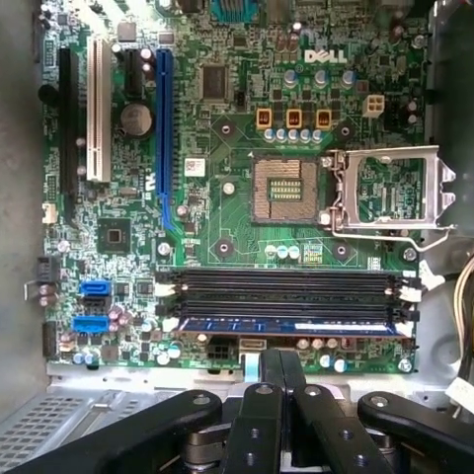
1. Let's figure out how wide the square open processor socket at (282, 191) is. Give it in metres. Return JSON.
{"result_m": 0.040}
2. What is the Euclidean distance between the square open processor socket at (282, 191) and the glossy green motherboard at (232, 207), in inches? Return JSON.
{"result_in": 1.3}
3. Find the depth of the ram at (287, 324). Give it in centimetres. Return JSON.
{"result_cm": 23.6}
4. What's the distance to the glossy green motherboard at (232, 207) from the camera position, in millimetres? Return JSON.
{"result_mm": 250}
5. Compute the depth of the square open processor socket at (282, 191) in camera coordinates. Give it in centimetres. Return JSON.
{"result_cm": 24.7}
